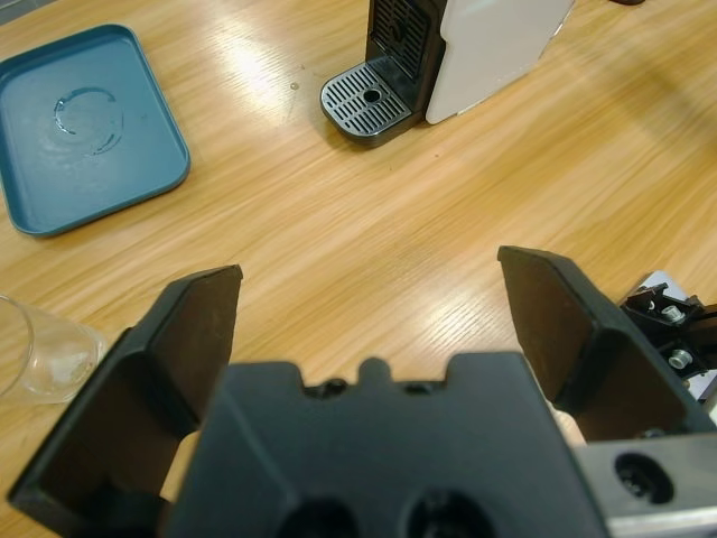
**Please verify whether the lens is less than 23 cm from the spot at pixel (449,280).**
no

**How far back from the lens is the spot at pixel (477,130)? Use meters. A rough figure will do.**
approx. 0.39 m

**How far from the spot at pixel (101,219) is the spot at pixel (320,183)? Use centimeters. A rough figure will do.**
approx. 21 cm

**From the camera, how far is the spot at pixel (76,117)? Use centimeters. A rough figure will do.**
approx. 34 cm

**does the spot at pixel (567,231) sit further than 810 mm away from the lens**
no

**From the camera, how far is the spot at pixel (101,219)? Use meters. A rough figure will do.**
approx. 0.31 m

